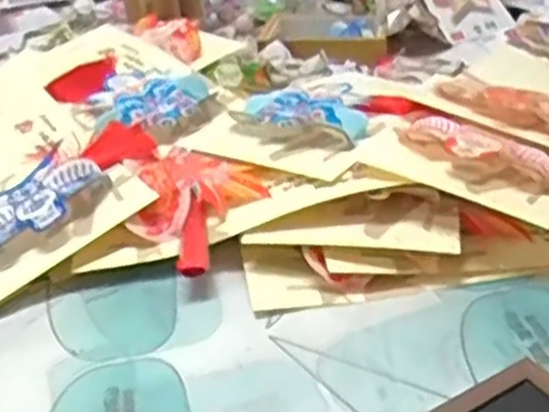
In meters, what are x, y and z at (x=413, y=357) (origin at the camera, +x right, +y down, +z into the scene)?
(0.098, 0.106, 0.551)

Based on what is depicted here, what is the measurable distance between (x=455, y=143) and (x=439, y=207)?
5.5 cm

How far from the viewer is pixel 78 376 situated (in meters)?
0.565

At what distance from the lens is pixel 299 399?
0.526m

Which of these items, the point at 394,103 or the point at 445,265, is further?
the point at 394,103

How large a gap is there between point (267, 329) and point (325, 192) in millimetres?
128

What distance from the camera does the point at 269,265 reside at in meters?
0.648

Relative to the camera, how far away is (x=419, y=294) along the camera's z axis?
61.1cm

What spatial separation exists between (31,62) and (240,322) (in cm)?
51.4

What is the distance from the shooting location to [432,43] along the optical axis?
1173mm

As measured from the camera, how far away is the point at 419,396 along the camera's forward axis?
1.712ft

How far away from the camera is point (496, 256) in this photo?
63.8 centimetres

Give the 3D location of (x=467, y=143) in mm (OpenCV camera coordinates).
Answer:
(163, -53, 662)

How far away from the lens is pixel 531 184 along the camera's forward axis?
0.645 metres

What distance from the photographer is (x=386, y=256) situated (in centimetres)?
63.0

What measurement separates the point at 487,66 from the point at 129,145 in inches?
20.54

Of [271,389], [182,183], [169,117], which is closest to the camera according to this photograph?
[271,389]

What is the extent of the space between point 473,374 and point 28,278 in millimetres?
368

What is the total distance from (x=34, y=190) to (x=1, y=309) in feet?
0.413

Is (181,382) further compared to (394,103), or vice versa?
(394,103)

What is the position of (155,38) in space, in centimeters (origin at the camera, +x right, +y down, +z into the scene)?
(-15.1, -21.2, 99.2)

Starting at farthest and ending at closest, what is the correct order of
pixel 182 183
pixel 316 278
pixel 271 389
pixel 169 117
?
1. pixel 169 117
2. pixel 182 183
3. pixel 316 278
4. pixel 271 389
